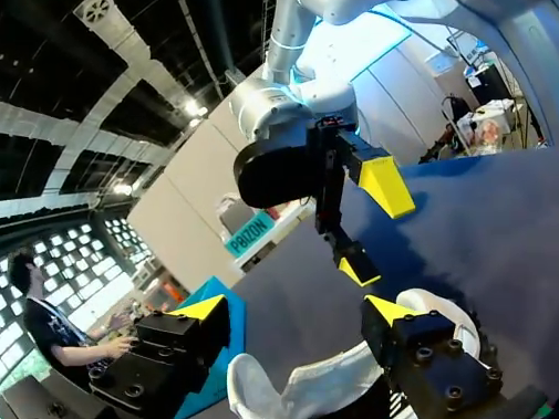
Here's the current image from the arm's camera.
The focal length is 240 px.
In this image, the spot at pixel (x=223, y=211) is behind the shoe seen at (x=310, y=404) by roughly 172.9 cm.
Of the spot at pixel (x=151, y=236) and the spot at pixel (x=267, y=83), the more remote from the camera is the spot at pixel (x=151, y=236).
The photo places the spot at pixel (x=289, y=135) at a depth of 23.5 cm.
In the real scene, the spot at pixel (x=184, y=253) and the shoe seen at (x=310, y=404) are separated by 263.8 cm, point to point.
From the lens, the spot at pixel (x=482, y=119) is about 139.2 cm away.
